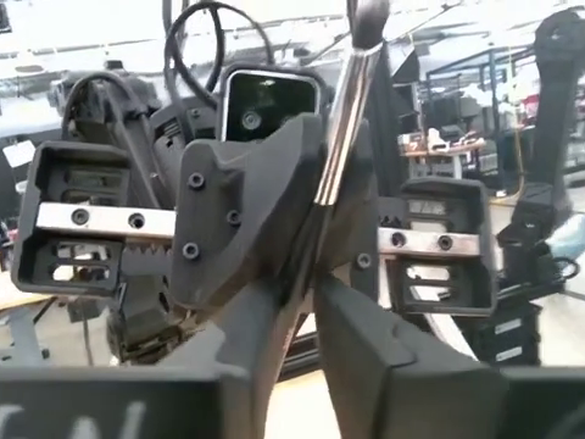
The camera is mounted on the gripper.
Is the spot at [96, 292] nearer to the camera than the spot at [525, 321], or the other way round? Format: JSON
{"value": "spot at [96, 292]"}

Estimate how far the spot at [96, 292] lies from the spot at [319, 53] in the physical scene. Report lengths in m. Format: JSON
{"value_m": 4.84}

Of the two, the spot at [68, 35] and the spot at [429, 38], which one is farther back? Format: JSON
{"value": "spot at [429, 38]"}

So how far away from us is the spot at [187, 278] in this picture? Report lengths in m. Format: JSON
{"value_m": 0.13}

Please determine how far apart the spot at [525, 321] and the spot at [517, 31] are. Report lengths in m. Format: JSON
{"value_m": 4.75}

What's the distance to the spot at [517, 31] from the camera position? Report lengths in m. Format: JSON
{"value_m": 4.36}

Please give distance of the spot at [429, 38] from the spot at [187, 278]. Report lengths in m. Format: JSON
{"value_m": 5.24}

